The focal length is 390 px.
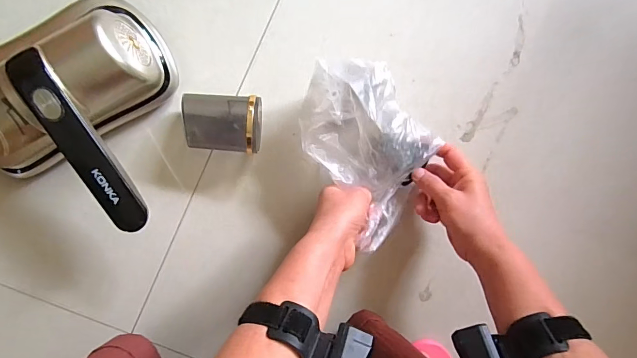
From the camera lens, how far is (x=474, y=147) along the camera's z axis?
0.515m

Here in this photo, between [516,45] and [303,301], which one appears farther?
[516,45]

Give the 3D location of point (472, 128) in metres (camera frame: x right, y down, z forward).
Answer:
(0.199, -0.065, 0.514)

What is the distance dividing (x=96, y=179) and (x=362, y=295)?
34.0cm

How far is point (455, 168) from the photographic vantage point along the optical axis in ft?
1.454

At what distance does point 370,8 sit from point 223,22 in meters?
0.178

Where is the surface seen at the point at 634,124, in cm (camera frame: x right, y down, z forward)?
(42.3, -7.2, 53.9)

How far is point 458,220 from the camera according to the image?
404 millimetres

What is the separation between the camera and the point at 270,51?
47.6 centimetres

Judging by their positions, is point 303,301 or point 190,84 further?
point 190,84

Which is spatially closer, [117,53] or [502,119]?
[117,53]

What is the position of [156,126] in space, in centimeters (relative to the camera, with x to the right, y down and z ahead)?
(-19.2, -6.1, 45.7)

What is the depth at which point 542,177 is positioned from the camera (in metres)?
0.533

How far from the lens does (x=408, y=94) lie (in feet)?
1.645

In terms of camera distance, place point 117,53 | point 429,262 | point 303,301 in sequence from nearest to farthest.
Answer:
1. point 303,301
2. point 117,53
3. point 429,262

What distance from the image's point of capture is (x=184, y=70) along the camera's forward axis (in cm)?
46.6

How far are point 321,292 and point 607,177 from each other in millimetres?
451

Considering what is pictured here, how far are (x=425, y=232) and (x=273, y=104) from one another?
25.5cm

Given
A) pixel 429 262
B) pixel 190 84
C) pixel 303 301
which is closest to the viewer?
pixel 303 301

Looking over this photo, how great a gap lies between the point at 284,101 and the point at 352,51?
0.104 m

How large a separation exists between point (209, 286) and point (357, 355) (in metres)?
0.244

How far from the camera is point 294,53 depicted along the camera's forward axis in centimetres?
47.7

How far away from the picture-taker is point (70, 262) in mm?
465
